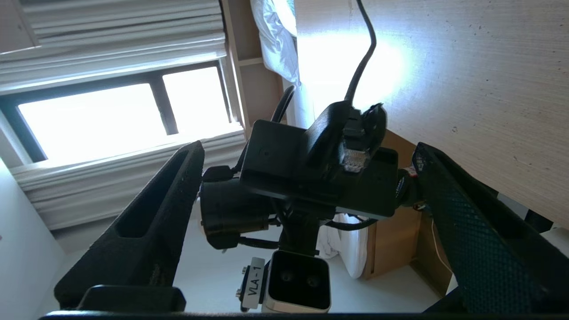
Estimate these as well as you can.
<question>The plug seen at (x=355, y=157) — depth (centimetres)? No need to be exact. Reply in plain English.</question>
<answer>In camera coordinates, the plug seen at (x=355, y=157) has a depth of 14 centimetres.</answer>
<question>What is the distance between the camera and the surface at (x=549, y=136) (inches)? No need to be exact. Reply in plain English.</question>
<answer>Measured from the camera, the surface at (x=549, y=136) is 14 inches away.</answer>
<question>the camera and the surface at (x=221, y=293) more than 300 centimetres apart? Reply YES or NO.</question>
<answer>NO</answer>
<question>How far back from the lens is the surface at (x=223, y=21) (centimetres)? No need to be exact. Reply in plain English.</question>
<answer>The surface at (x=223, y=21) appears at a camera distance of 201 centimetres.</answer>
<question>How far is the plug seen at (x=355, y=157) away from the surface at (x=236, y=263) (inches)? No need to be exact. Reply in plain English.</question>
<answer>Between the plug seen at (x=355, y=157) and the surface at (x=236, y=263), the distance is 85 inches.</answer>
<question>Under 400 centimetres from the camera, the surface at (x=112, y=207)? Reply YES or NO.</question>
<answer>YES</answer>
